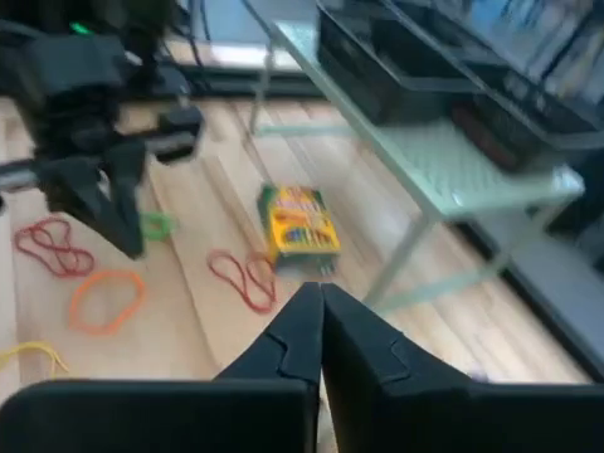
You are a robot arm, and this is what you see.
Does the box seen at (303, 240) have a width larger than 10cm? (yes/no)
No
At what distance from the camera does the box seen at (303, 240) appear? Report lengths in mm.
Close to 433mm.
